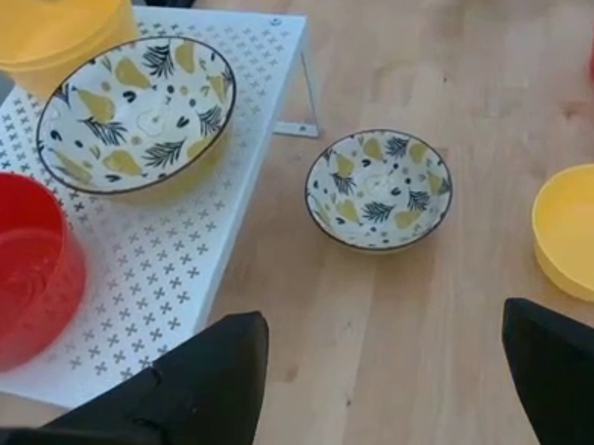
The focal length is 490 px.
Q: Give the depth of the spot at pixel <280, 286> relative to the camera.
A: Approximately 43.1 cm.
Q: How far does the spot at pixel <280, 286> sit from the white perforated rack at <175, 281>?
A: Approximately 15.0 cm.
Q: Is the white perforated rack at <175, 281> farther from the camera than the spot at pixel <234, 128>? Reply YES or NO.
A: NO.
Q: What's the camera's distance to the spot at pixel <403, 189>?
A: Approximately 45.0 cm.
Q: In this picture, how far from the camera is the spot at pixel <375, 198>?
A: Approximately 45.5 cm.
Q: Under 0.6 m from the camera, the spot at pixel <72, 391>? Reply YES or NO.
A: YES.
